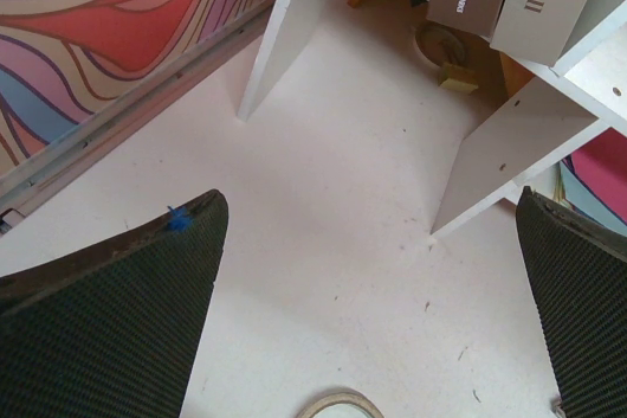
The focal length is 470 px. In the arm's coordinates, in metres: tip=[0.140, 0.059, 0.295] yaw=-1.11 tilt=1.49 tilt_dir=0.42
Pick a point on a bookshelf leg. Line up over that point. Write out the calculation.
Bookshelf leg: pixel (540, 126)
Where the gripper would land: (219, 357)
Error right in the picture ≈ 0.220 m
Error up in the picture ≈ 0.181 m
Picture right, in the arm's axes = (cos(yaw), sin(yaw)) = (cos(-1.11), sin(-1.11)) = (0.445, -0.896)
Picture up, in the arm's axes = (-sin(yaw), cos(yaw)) = (0.896, 0.445)
Move = error right × picture right + error up × picture up = 0.220 × (0.445, -0.896) + 0.181 × (0.896, 0.445) = (0.260, -0.117) m
New position = tip + move = (0.140, 0.059) + (0.260, -0.117) = (0.400, -0.058) m
Length of the move = √(0.260² + (-0.117)²) = 0.285 m
Lined up to begin with (within 0.02 m)? 0.285 ≥ 0.02, so no
